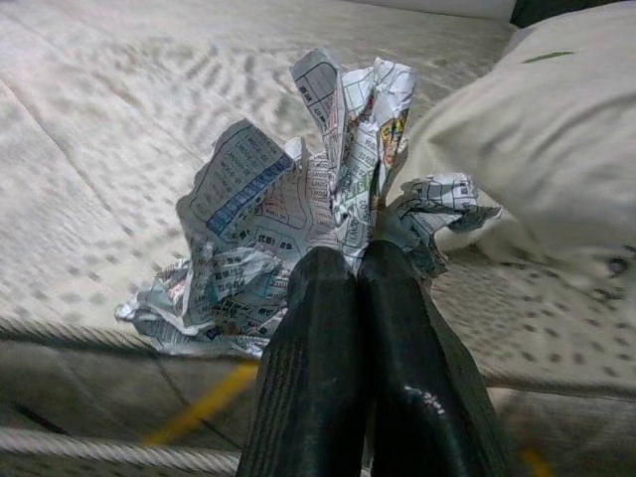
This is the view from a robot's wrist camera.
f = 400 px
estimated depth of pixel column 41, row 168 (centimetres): 33.5
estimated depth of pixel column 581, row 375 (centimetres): 24.1
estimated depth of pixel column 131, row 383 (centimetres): 22.2
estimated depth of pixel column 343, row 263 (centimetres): 8.8
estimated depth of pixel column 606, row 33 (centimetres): 34.3
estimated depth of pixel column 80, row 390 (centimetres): 22.2
